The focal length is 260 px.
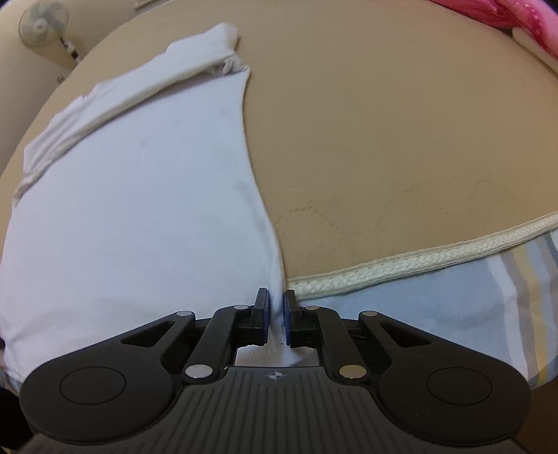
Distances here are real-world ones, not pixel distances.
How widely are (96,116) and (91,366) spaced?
1.304ft

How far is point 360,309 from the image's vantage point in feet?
0.501

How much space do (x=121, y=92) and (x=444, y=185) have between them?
436mm

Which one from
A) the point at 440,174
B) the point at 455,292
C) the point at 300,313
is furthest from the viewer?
the point at 440,174

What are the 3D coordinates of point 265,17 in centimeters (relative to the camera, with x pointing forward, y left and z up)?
(40.9, 2.5, 46.0)

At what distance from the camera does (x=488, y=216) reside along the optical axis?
15.9cm

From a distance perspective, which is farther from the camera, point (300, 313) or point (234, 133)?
point (234, 133)

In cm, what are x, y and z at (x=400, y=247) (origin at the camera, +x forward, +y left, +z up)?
(16.4, -8.3, -0.7)

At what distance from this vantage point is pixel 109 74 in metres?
0.467

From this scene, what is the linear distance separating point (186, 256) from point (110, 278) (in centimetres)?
7.9

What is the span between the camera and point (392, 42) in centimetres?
28.7

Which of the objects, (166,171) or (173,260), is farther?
(166,171)

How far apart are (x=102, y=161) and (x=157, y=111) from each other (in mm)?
92

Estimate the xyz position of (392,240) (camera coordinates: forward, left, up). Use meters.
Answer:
(0.167, -0.078, -0.003)

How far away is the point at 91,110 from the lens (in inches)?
12.43

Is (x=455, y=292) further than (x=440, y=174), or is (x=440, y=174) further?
(x=440, y=174)

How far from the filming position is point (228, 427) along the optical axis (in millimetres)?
41

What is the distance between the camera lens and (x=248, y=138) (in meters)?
0.232

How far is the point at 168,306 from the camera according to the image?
0.171m

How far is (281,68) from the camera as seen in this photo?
0.284 m

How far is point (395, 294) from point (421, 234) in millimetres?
47

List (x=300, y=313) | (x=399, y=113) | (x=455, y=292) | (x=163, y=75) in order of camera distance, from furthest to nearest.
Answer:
1. (x=163, y=75)
2. (x=399, y=113)
3. (x=455, y=292)
4. (x=300, y=313)

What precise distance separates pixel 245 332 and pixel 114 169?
0.257m
